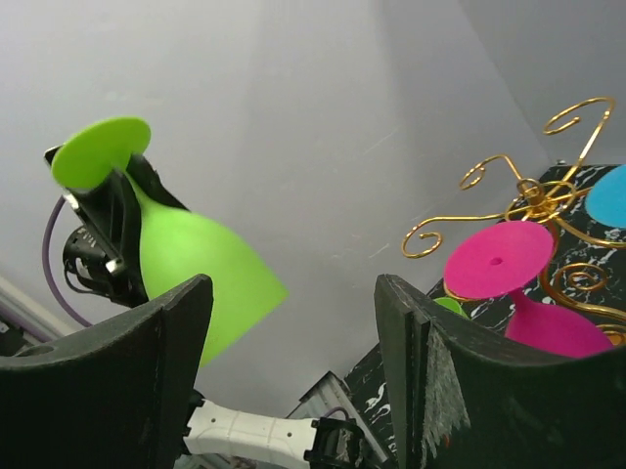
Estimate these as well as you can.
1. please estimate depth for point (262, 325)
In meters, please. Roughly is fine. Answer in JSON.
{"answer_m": 0.81}
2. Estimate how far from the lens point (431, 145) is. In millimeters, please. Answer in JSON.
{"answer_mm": 838}
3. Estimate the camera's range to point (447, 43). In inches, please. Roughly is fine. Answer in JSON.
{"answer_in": 32}
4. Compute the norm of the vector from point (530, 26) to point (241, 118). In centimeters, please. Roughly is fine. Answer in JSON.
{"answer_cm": 58}
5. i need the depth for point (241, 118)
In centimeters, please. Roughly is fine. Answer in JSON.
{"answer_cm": 73}
